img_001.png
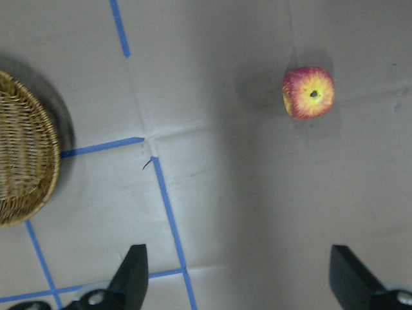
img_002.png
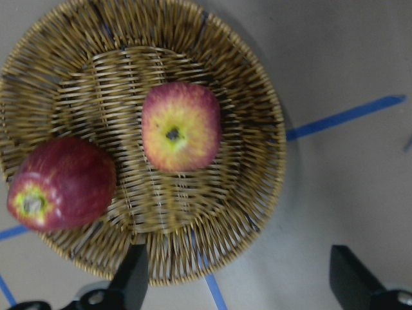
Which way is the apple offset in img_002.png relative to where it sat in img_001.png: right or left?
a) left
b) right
a)
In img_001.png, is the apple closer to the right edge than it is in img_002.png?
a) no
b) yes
b)
